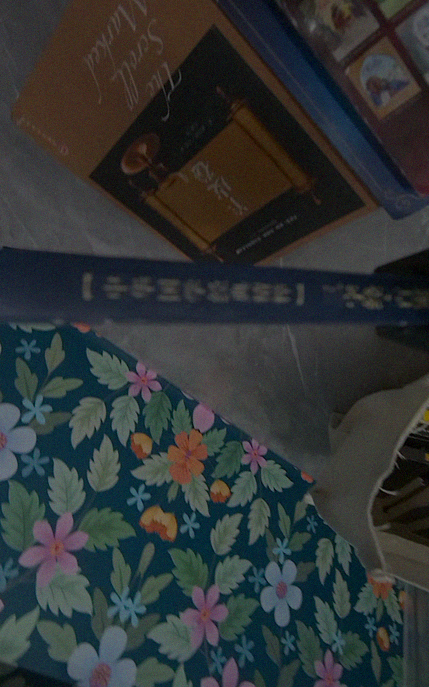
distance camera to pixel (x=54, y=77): 217 mm
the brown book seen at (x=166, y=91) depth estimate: 212 mm
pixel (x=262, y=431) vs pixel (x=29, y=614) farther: pixel (x=262, y=431)
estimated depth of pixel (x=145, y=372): 575 mm
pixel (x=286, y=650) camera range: 619 mm
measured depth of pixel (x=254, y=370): 475 mm
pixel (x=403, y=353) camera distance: 369 mm
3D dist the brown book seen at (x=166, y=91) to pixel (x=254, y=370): 333 mm
